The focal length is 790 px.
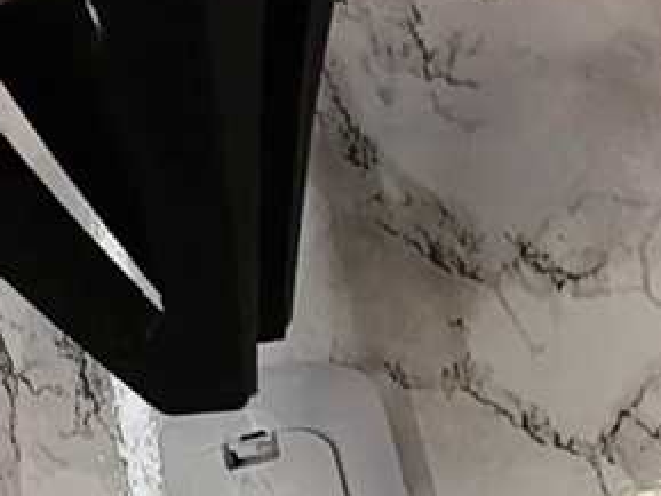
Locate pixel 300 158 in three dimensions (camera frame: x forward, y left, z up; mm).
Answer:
(108, 4, 12)

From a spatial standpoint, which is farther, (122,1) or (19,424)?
(19,424)

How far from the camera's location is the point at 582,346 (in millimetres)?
153

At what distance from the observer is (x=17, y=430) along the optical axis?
0.554 feet

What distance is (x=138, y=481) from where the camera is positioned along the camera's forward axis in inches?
6.29

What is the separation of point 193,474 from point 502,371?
2.51 inches

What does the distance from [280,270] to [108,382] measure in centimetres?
7.3

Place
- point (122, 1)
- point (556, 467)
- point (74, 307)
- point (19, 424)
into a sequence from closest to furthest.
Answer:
1. point (122, 1)
2. point (74, 307)
3. point (556, 467)
4. point (19, 424)

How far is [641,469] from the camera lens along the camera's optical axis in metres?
0.142

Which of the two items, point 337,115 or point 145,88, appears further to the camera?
point 337,115

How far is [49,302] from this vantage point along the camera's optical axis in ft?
0.320

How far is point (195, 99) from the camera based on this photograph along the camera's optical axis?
0.238 ft

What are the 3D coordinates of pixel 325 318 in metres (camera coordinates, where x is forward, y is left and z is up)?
(0.164, 0.001, -0.015)

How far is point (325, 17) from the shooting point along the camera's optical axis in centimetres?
10.1

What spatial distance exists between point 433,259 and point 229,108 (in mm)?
96

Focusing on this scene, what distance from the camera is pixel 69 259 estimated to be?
0.097m

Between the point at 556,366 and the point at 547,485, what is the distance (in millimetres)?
24

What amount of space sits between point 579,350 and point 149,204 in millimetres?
101

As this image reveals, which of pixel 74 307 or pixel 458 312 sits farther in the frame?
pixel 458 312

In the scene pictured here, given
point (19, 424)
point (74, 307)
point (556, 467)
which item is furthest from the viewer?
point (19, 424)

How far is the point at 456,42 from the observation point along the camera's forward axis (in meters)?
0.183

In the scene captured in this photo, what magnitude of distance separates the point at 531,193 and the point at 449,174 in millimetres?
18

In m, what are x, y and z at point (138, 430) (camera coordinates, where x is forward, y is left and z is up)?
(0.163, 0.042, -0.038)
